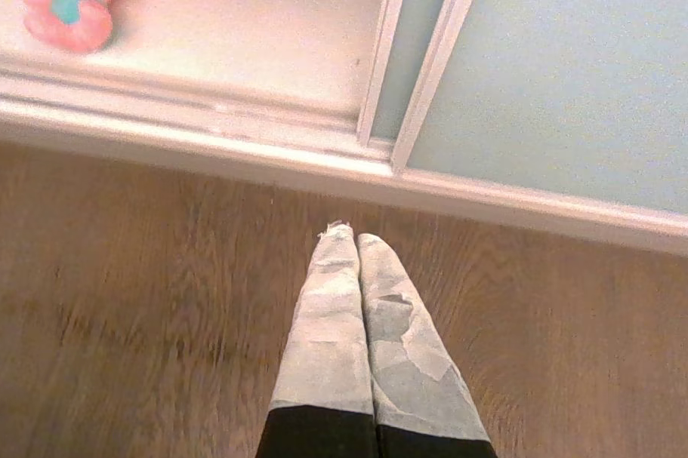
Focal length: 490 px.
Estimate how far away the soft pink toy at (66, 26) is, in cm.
61.5
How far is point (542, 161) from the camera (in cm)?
60.0
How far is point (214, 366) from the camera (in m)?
0.650
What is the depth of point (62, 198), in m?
0.720
